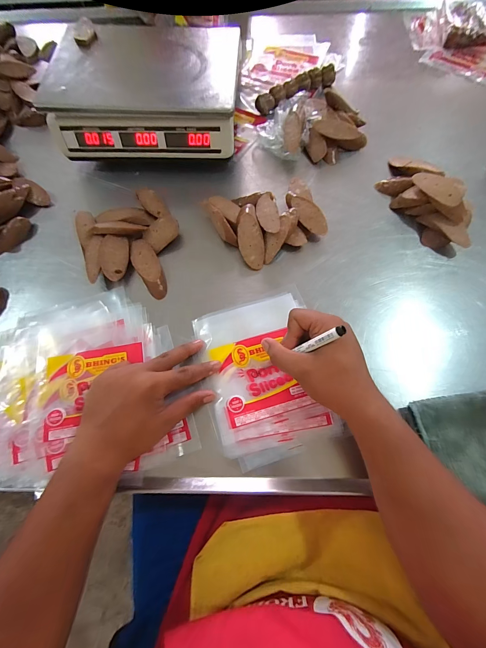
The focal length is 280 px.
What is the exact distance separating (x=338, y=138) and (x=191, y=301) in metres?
0.403

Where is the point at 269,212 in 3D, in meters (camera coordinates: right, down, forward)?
(0.044, -0.180, 0.458)

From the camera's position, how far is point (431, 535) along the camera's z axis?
255 mm

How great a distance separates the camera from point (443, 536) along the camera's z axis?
0.826 ft

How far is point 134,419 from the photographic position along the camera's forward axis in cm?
31.9

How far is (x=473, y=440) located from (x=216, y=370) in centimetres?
32.9

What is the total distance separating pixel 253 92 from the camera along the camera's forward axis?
61.4cm

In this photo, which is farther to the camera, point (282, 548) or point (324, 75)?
point (324, 75)

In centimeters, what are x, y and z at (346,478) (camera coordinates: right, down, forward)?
(14.0, 20.9, 38.4)

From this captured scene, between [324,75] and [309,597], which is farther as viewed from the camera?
[324,75]

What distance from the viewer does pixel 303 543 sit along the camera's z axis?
376mm

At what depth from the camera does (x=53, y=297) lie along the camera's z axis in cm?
44.6

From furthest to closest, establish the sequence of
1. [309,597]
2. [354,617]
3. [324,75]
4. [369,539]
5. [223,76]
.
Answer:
[324,75], [223,76], [369,539], [309,597], [354,617]

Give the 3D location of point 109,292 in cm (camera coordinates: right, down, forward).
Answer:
(-20.9, -4.9, 44.6)

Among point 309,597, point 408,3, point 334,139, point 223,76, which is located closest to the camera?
point 309,597

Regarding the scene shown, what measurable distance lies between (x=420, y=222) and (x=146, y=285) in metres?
0.457

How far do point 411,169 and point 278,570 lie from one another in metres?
0.656

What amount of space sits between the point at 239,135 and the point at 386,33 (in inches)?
18.41

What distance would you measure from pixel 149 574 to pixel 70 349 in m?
0.336

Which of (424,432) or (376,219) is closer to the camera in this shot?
(424,432)

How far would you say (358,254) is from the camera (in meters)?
0.463

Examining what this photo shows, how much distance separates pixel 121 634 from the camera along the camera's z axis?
381 mm

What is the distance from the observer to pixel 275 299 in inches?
16.92
